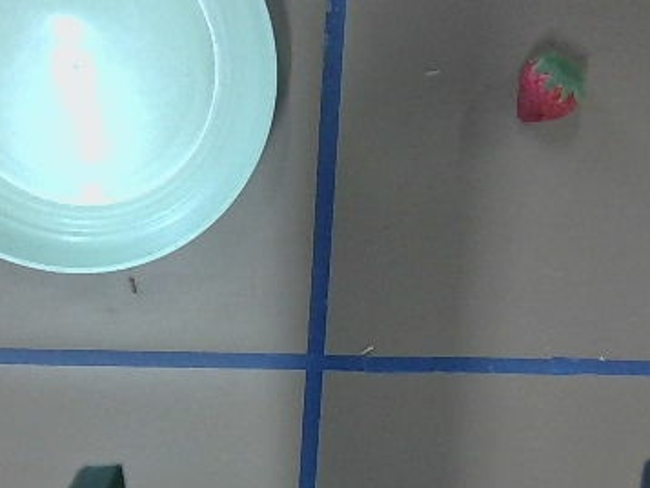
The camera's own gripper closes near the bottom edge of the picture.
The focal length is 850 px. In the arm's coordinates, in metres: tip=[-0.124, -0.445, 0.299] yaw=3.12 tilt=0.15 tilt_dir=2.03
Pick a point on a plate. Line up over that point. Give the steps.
Plate: pixel (60, 57)
Going straight down, the gripper lands at: (314, 159)
Gap right in the picture ~ -0.121 m
Gap up in the picture ~ 0.054 m
Picture right, in the arm's axes = (cos(yaw), sin(yaw)) = (cos(3.12), sin(3.12)) = (-1.000, 0.022)
Picture up, in the arm's axes = (-sin(yaw), cos(yaw)) = (-0.022, -1.000)
Move = gap right * picture right + gap up * picture up = -0.121 * (-1.000, 0.022) + 0.054 * (-0.022, -1.000) = (0.120, -0.057) m
Target = tip + move = (-0.124, -0.445) + (0.120, -0.057) = (-0.004, -0.502) m
Distance to move = sqrt(0.120**2 + (-0.057)**2) = 0.133 m
Lined up before the move (within 0.02 m)? 0.133 >= 0.02, so no
